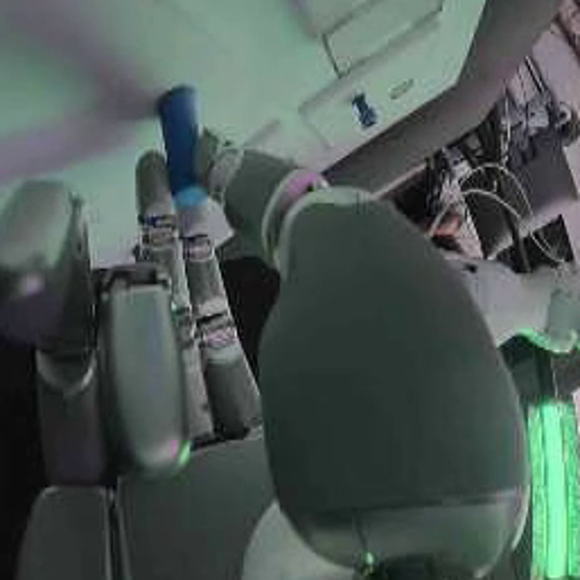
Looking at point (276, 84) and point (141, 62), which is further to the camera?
point (276, 84)

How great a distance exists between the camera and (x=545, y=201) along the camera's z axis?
1.177m

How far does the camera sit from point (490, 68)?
305mm

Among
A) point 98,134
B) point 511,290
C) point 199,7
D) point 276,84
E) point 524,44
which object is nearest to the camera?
point 199,7

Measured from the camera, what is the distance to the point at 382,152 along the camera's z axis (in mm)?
412

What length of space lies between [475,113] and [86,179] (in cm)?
62.4

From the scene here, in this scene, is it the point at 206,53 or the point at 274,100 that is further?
the point at 274,100

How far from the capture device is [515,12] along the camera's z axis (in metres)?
0.194

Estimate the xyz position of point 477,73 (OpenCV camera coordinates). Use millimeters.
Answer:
(239, -211, 300)

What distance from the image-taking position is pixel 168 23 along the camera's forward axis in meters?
0.090

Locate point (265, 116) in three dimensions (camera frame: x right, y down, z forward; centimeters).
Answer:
(-1.6, -9.1, 18.4)

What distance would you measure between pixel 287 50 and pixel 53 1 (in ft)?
0.368

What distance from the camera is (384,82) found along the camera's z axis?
0.205m

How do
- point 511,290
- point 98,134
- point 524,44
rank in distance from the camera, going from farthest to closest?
point 511,290
point 524,44
point 98,134

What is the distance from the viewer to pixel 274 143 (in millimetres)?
223

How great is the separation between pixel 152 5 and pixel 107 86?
0.036m

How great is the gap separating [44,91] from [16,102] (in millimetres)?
12

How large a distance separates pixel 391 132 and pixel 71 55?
351mm

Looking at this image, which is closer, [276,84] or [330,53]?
[330,53]

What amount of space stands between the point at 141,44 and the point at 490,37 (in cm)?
31.6

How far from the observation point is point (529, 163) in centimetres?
119.5

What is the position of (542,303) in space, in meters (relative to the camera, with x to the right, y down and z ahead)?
(0.408, 0.026, 0.396)

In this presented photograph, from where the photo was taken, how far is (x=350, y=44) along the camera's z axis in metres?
0.126
